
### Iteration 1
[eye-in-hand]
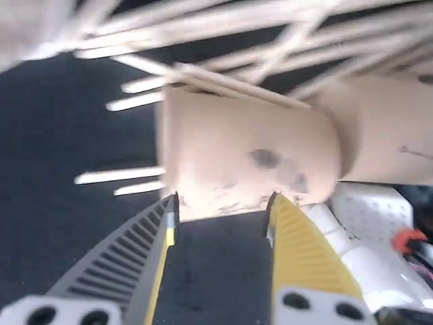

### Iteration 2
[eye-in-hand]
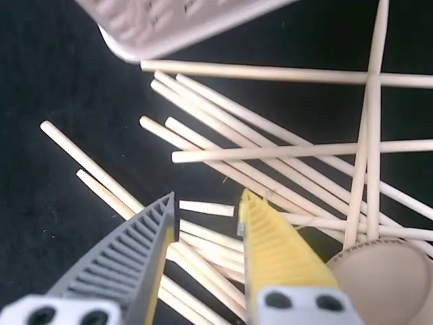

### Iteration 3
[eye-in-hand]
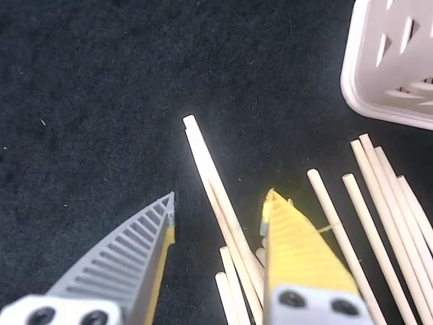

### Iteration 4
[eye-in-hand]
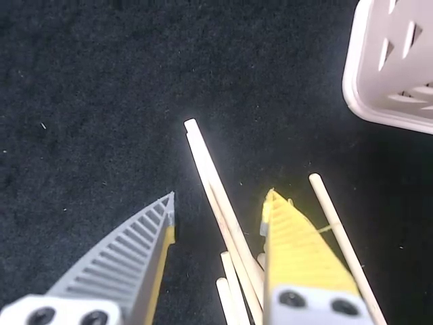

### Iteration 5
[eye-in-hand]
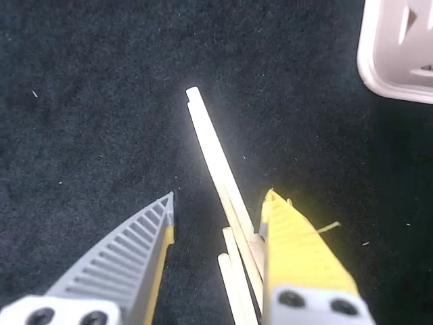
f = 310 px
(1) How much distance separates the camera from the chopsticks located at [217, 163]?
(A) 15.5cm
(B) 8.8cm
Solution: (A)
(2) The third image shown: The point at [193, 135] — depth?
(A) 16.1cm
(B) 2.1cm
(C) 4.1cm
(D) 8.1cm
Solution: (A)
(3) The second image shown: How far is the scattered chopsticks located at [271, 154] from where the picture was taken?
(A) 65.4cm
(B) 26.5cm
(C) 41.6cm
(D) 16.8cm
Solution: (D)
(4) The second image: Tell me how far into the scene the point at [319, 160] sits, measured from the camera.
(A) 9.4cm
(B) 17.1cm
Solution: (B)
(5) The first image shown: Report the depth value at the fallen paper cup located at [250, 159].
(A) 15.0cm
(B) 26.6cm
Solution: (A)
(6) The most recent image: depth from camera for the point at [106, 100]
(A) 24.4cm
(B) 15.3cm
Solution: (B)
